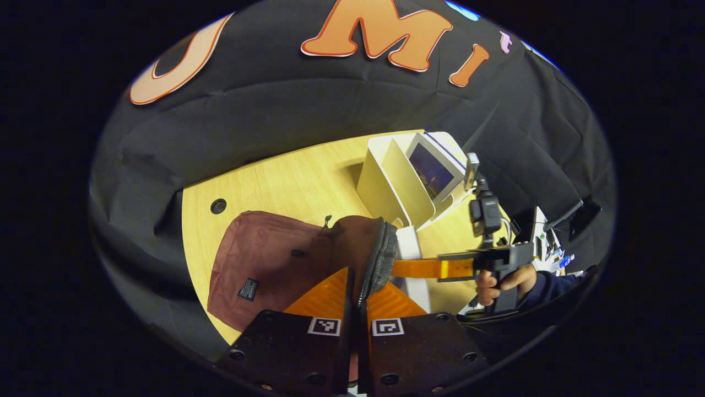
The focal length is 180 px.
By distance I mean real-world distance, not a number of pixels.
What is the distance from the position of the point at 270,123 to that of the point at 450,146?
1.831ft

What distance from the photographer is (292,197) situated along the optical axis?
0.469 meters

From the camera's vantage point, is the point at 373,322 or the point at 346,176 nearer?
the point at 373,322

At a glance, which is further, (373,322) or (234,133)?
(234,133)

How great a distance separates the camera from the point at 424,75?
37.0 centimetres

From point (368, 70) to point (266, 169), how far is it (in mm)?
440

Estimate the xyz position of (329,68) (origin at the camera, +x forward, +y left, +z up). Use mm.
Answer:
(278, 48, 330)

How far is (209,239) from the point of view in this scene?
33.9 centimetres

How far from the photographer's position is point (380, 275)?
0.112 meters

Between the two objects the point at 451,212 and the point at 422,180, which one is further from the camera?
the point at 451,212

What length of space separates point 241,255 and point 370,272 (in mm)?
302

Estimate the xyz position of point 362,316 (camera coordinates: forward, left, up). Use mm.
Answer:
(77, -6, -71)

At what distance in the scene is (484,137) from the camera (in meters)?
0.957

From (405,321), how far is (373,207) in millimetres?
400

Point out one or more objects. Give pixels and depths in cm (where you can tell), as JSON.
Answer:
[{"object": "cream bookshelf", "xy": [388, 178]}, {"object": "maroon schoolbag", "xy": [264, 258], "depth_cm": 30.2}, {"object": "wooden table", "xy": [292, 176], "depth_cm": 50.8}]

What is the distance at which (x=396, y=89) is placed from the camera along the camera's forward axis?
417mm

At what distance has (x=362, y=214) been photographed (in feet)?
1.575

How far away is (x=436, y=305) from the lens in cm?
35.8
